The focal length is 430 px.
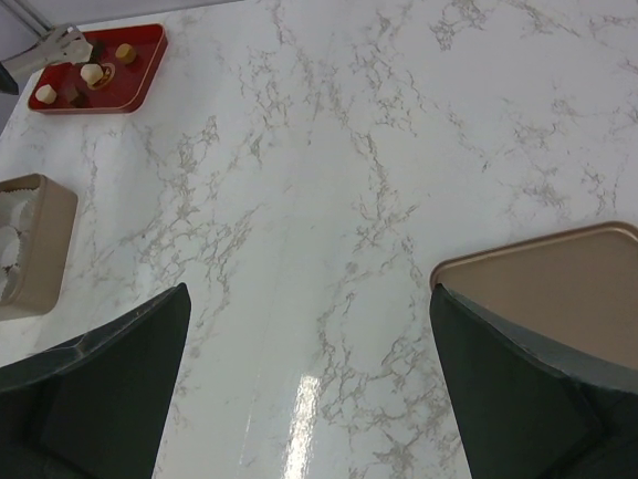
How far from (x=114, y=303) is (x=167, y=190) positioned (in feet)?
0.518

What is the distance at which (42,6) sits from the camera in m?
0.796

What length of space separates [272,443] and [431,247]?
0.244 m

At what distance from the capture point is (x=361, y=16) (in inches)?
22.99

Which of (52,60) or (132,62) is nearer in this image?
(52,60)

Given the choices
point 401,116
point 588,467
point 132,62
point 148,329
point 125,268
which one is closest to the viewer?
point 588,467

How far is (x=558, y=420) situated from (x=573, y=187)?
40.5 centimetres

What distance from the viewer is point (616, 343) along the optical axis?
35.4 cm

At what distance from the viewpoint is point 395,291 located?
42.8 centimetres

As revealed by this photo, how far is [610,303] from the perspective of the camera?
36.6cm

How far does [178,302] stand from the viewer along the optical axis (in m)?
0.138

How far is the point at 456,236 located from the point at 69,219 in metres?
0.514

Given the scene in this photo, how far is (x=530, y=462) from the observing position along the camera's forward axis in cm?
8.3

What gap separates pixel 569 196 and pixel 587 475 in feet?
1.330

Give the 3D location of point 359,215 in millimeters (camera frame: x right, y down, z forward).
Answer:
(44, -26, 471)

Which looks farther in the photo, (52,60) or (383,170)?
(52,60)

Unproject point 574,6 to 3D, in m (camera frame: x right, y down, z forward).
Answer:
(0.292, -0.266, 0.491)

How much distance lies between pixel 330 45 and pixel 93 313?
18.23 inches

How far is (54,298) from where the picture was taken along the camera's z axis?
554 millimetres

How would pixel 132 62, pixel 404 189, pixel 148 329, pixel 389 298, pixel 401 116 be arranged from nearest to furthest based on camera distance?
pixel 148 329 < pixel 389 298 < pixel 404 189 < pixel 401 116 < pixel 132 62

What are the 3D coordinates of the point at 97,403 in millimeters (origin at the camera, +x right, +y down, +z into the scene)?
(-45, 34, 87)

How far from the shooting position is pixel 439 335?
143mm

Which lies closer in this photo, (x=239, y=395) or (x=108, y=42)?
(x=239, y=395)
